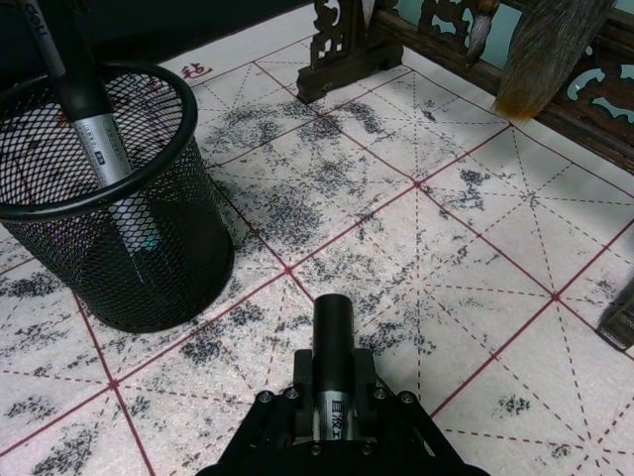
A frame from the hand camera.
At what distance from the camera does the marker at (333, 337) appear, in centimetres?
15.6 centimetres
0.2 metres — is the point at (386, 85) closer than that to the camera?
No
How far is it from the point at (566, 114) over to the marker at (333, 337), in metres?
0.161 metres
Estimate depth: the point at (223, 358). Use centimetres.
18.6 centimetres
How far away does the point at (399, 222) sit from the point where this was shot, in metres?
0.230 metres
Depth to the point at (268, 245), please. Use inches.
8.8 inches
